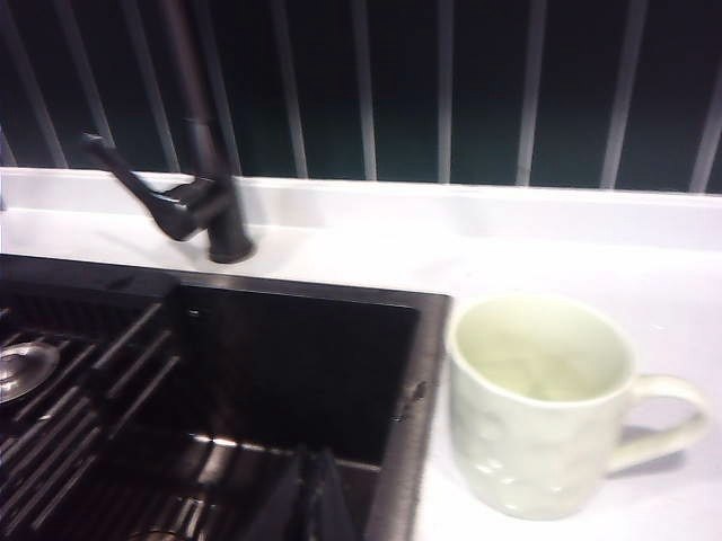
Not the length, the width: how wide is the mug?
approx. 4.2 inches

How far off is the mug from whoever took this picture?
approx. 9.6 inches

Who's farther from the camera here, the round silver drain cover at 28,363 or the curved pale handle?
the round silver drain cover

